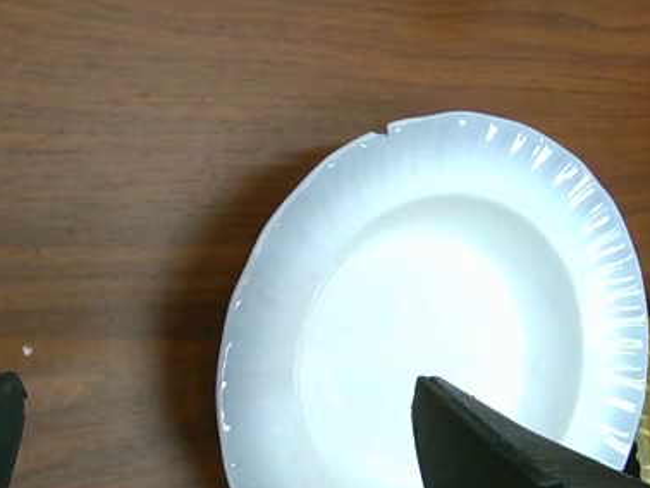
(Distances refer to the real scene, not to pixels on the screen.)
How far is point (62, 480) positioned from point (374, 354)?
0.136m

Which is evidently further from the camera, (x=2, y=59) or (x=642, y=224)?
(x=642, y=224)

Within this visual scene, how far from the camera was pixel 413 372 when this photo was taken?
29.9 centimetres

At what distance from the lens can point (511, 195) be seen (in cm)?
28.3

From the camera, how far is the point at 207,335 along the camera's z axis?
26.7 cm

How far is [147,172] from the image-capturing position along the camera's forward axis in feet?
0.839

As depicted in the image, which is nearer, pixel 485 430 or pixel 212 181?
pixel 485 430

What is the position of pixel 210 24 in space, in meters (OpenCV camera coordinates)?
(-0.046, -0.088, 0.269)

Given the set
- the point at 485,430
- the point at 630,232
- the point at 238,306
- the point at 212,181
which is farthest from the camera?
the point at 630,232

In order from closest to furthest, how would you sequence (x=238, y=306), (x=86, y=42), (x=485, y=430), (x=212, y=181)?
(x=485, y=430) → (x=238, y=306) → (x=86, y=42) → (x=212, y=181)

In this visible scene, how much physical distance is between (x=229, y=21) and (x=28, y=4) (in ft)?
0.256

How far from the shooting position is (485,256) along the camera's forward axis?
1.007ft

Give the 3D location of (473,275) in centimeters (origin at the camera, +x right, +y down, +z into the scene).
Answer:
(6.6, 1.5, 30.9)

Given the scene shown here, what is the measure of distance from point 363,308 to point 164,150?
0.105 meters

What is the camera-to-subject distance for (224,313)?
0.270 meters

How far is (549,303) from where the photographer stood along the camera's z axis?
31.0 cm

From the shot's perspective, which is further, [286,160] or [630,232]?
[630,232]

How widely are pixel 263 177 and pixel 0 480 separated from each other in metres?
0.176

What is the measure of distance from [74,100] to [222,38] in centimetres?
6.6

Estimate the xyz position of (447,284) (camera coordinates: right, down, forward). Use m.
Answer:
(0.054, 0.018, 0.305)

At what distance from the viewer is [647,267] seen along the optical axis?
39.5 centimetres

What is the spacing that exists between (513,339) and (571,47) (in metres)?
0.159

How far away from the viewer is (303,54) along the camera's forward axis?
0.289 meters
